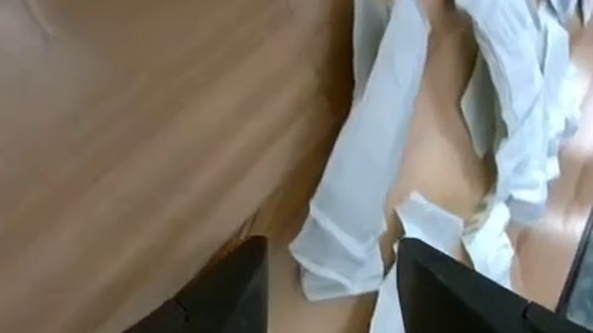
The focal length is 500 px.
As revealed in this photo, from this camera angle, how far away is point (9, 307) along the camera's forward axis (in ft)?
0.247

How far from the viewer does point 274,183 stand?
0.381 ft

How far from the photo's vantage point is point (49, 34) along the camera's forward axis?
3.01 inches

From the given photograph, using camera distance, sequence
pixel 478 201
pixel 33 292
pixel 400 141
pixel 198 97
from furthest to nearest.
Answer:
pixel 478 201 > pixel 400 141 > pixel 198 97 > pixel 33 292

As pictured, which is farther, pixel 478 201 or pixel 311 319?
pixel 478 201

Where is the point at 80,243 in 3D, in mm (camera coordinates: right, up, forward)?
(-36, -13, 83)

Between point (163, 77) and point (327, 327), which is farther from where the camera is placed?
point (327, 327)

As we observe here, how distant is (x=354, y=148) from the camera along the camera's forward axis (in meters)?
0.127

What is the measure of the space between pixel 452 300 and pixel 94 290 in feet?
0.196

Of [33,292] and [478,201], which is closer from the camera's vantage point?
[33,292]

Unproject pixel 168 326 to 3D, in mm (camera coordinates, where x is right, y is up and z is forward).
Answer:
(-17, -21, 64)

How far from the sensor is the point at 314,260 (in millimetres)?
122

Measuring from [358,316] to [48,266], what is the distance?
93mm

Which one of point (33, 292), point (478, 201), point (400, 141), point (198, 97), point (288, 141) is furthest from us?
point (478, 201)

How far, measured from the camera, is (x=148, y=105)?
0.090m

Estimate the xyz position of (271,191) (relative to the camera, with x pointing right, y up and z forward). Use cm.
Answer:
(-0.6, -0.6, 11.5)

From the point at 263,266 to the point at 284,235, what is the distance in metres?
0.027

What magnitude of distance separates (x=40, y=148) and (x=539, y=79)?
0.188 m

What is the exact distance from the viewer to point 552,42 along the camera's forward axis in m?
0.257

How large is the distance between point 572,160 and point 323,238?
0.838 ft

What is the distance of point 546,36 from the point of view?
0.250 metres

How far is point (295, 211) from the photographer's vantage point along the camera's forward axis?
0.123 m

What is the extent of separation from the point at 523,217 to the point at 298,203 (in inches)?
6.23
